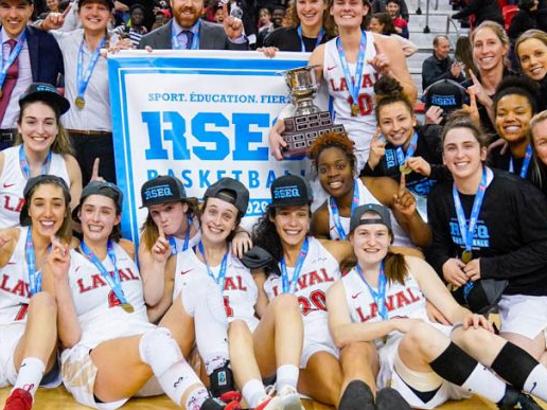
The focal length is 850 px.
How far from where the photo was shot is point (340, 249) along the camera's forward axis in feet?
13.3

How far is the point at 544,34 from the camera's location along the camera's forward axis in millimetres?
4596

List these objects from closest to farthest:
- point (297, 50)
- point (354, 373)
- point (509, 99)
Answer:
point (354, 373)
point (509, 99)
point (297, 50)

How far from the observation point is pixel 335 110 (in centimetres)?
470

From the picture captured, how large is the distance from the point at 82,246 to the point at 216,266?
651mm

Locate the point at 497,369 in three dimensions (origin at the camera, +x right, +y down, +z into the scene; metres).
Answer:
(0.90, 0.66, 3.43)

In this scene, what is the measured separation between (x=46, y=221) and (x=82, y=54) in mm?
1404

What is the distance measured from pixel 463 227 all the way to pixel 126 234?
6.25ft

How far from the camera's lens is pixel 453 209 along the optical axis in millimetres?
4116

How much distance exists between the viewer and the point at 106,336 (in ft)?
12.4

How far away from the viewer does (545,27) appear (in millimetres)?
12328

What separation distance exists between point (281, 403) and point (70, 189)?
1.86 m

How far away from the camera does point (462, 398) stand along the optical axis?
3.88 m

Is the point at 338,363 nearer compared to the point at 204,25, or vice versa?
the point at 338,363

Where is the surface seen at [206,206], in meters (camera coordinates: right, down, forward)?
(-0.31, 0.00, 3.97)

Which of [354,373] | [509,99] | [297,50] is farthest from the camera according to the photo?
[297,50]

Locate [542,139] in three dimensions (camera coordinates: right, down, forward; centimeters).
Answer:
(123, -30, 390)

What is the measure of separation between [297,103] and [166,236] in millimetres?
994

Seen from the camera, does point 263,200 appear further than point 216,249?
Yes

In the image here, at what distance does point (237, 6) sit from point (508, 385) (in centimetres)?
923

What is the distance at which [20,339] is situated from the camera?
151 inches

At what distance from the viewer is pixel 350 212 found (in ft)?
14.0

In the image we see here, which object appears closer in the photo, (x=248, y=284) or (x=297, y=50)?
(x=248, y=284)
